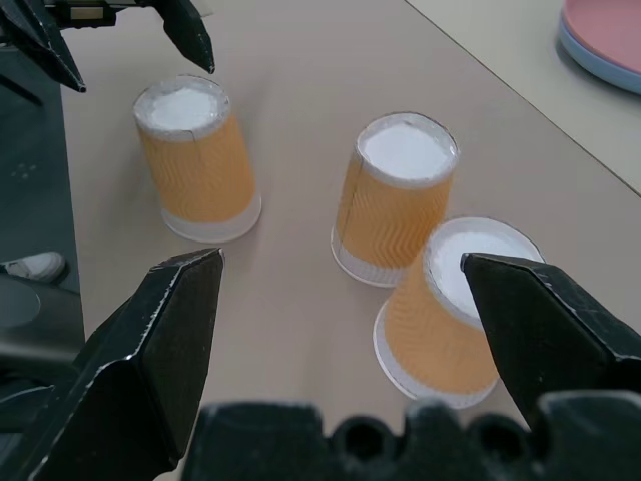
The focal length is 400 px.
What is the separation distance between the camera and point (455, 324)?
15.4 centimetres

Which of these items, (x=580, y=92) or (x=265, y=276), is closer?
(x=265, y=276)

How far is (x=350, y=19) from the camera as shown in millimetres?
471

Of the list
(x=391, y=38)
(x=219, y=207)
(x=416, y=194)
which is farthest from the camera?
(x=391, y=38)

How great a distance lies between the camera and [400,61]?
1.368 ft

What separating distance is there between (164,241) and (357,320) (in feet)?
0.460

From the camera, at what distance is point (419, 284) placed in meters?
0.169

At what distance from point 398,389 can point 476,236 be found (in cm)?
9.8

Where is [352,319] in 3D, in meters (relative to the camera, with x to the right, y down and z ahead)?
(0.022, 0.048, 0.240)

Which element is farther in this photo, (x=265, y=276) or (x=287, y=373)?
(x=265, y=276)

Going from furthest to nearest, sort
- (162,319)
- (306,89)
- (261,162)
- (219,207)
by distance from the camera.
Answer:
(306,89)
(261,162)
(219,207)
(162,319)

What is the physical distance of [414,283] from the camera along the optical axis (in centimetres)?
17.4

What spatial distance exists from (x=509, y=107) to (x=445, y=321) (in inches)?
11.74

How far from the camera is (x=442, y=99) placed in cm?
37.7

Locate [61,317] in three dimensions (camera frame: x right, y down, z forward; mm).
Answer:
(-261, 80, 402)

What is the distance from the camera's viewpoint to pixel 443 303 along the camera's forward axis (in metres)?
0.154

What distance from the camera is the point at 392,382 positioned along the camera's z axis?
218 millimetres

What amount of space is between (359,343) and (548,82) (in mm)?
347

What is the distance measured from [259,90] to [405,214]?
0.784 ft

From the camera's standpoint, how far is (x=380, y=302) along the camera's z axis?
0.247 metres

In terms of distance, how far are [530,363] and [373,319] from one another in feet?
0.550

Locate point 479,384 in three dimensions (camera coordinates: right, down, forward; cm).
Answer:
(7.7, 6.8, 18.4)
